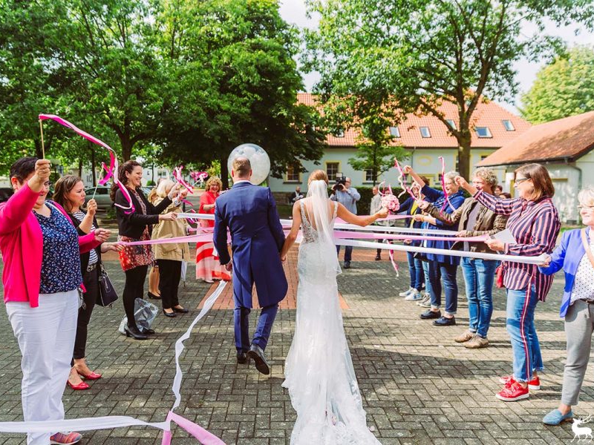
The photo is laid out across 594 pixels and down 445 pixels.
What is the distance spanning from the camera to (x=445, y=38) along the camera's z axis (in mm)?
20590

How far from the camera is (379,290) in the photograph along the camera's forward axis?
8661 mm

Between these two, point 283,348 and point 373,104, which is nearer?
point 283,348

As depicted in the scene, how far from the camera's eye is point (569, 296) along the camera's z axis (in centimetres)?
348

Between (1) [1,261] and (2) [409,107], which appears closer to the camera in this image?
(1) [1,261]

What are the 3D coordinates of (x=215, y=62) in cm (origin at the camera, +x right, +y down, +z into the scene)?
(-379, -743, 2072)

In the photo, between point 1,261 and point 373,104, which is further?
point 373,104

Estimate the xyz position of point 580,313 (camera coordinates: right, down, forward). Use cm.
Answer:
(213, 68, 343)

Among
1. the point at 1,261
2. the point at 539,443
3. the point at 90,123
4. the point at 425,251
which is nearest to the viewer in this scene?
the point at 539,443

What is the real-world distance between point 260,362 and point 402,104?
19.1 m

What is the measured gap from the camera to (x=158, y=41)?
18.8m

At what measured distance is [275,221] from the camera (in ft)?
15.0

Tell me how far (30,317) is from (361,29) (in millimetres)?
21104

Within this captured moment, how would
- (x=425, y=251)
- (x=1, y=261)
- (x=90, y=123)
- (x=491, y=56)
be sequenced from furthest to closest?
1. (x=491, y=56)
2. (x=90, y=123)
3. (x=1, y=261)
4. (x=425, y=251)

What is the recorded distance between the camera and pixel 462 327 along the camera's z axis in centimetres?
623

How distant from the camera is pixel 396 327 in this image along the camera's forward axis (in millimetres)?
6232

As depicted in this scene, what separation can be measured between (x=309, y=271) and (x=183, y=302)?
405 centimetres

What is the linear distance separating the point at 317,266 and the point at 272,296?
0.78m

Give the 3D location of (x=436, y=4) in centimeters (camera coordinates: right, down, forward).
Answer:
(618, -967, 2003)

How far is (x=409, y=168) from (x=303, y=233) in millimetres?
1608

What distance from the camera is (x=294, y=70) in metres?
24.4

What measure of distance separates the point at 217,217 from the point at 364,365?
2220 mm

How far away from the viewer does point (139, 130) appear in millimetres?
20059
